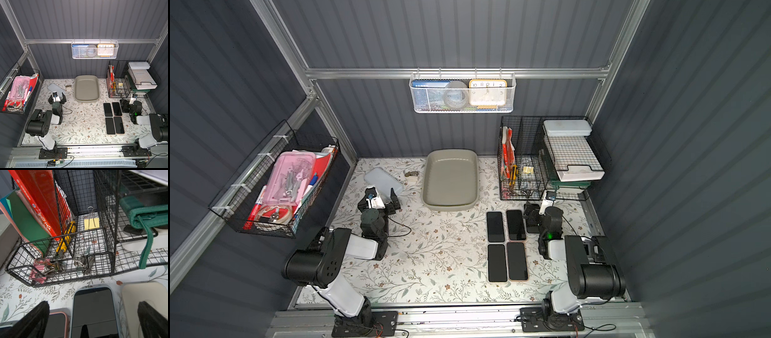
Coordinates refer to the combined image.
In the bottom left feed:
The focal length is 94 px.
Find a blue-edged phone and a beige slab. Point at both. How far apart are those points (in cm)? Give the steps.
Blue-edged phone: at (93, 309), depth ≈ 16.0 cm
Beige slab: at (150, 294), depth ≈ 16.6 cm
Offset across the image ≈ 10.3 cm
Depth offset = 16.6 − 16.0 = 0.6 cm
Straight-line distance = √(offset across the image² + depth offset²) = √(10.3² + 0.6²) = 10.3 cm
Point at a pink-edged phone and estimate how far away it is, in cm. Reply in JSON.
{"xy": [57, 324], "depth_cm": 15.3}
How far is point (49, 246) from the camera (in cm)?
28.3
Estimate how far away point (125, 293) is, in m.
0.175
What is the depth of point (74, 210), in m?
0.363
